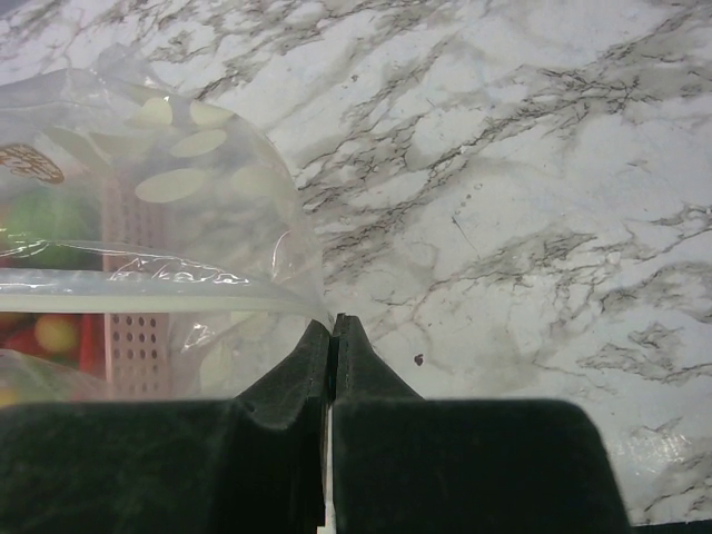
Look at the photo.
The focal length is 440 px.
Q: Along the viewing direction, how far away is point [602, 51]?
1) 14.3 centimetres
2) 36.5 centimetres
3) 58.4 centimetres
4) 22.8 centimetres
A: 2
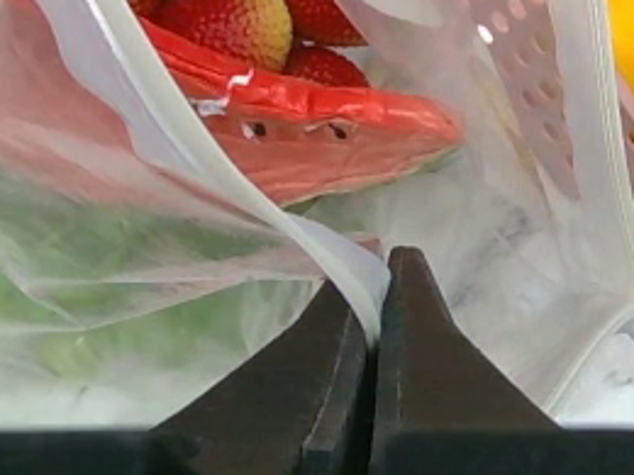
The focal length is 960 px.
Q: Along the viewing direction, how far away is point [301, 32]?
1) 128.8 centimetres
2) 273.4 centimetres
3) 28.6 centimetres
4) 60.7 centimetres
A: 3
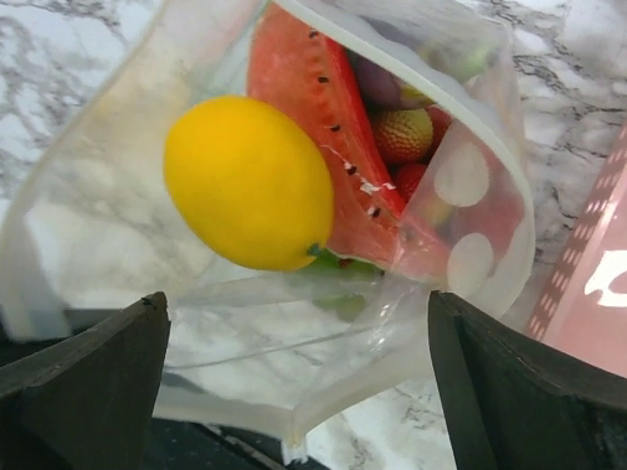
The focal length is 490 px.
Q: Along the viewing direction, how far away is point [215, 352]?
1) 81.1 centimetres
2) 17.0 centimetres
3) 37.1 centimetres
4) 177.0 centimetres
A: 3
